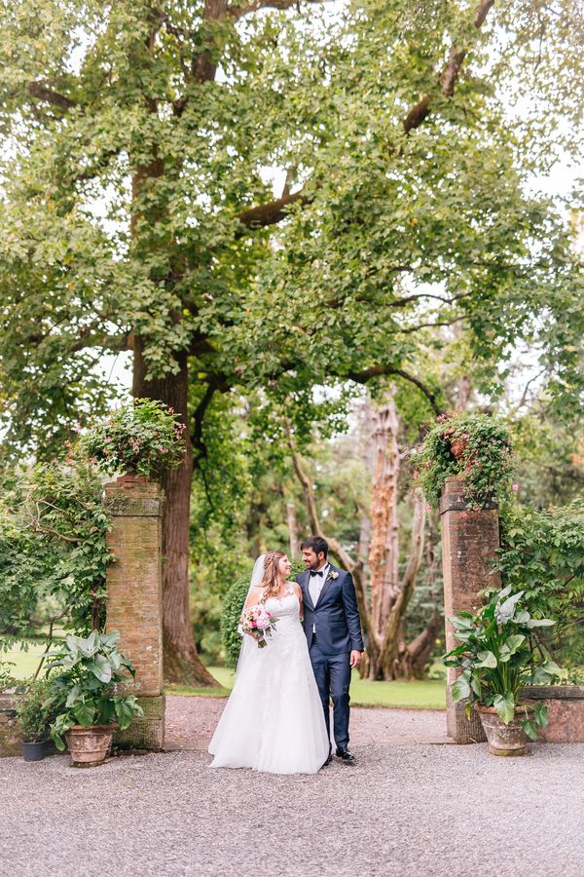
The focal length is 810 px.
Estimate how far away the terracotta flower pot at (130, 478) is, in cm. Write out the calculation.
Opposite edges: (116, 480), (147, 477)
True size: about 32.3 cm
Size in the image = sqrt((147 - 116)^2 + (480 - 477)^2) = 31 px
Depth = focal length * true size / size in the image = 810 * 32.3 / 31 = 844.0 cm
